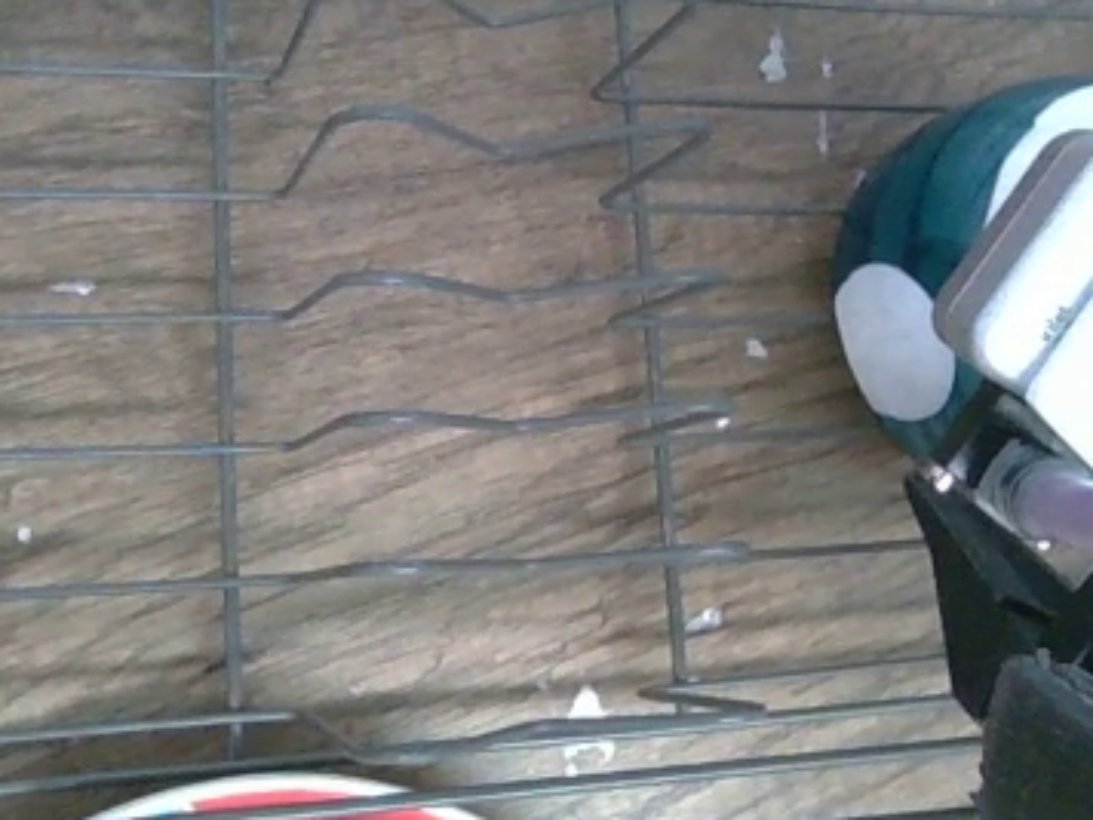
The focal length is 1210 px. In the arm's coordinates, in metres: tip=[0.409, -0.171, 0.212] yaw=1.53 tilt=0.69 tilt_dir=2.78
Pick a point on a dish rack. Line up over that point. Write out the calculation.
Dish rack: at (612, 35)
Going straight down, the gripper lands at: (210, 629)
Offset right in the image ≈ 0.108 m
Offset up in the image ≈ 0.162 m
Image right, in the arm's axes = (cos(yaw), sin(yaw)) = (cos(1.53), sin(1.53)) = (0.041, 0.999)
Image up, in the arm's axes = (-sin(yaw), cos(yaw)) = (-0.999, 0.041)
Move = offset right * image right + offset up * image up = 0.108 * (0.041, 0.999) + 0.162 * (-0.999, 0.041) = (-0.157, 0.115) m
New position = tip + move = (0.409, -0.171) + (-0.157, 0.115) = (0.252, -0.056) m
Distance to move = sqrt((-0.157)^2 + 0.115^2) = 0.195 m
Already lined up (within 0.02 m)? 0.195 >= 0.02, so no
